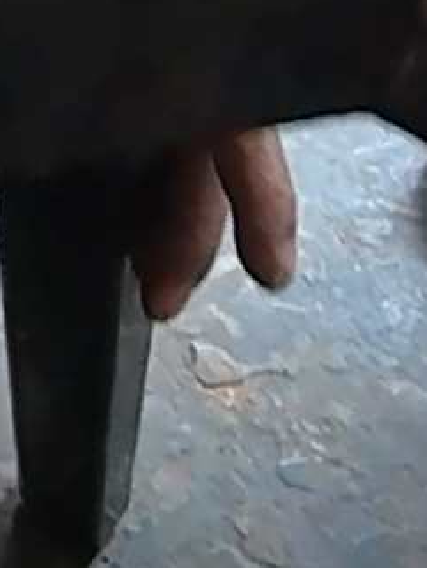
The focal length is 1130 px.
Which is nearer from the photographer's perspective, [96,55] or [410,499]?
[96,55]

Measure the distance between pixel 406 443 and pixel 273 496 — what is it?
0.261ft

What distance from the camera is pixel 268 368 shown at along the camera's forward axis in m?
0.618

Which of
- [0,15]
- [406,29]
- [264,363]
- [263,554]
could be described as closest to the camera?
[0,15]

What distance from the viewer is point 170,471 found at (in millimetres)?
576

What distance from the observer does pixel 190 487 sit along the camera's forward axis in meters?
0.573

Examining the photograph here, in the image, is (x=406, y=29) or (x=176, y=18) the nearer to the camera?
(x=176, y=18)

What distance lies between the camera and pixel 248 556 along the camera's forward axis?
557 millimetres

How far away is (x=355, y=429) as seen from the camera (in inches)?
23.90

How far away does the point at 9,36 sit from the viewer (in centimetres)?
18.0

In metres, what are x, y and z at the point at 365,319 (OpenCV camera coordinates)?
(0.085, 0.019, 0.649)

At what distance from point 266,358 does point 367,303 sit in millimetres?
74

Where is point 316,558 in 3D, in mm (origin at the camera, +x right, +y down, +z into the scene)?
(49, 132, 564)

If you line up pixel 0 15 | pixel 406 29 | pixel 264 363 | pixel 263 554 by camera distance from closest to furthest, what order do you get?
pixel 0 15, pixel 406 29, pixel 263 554, pixel 264 363

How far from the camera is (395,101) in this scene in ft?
0.752

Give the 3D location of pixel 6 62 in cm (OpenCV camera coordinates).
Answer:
(-3.5, -3.7, 18.6)

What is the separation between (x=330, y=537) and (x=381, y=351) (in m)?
0.116

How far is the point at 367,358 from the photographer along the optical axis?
0.636 metres

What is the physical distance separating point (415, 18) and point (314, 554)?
15.59 inches

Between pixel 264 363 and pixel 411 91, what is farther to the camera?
pixel 264 363

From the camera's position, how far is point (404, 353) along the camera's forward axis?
64.1cm

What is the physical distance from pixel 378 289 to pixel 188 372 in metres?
0.127

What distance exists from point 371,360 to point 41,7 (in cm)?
48.0
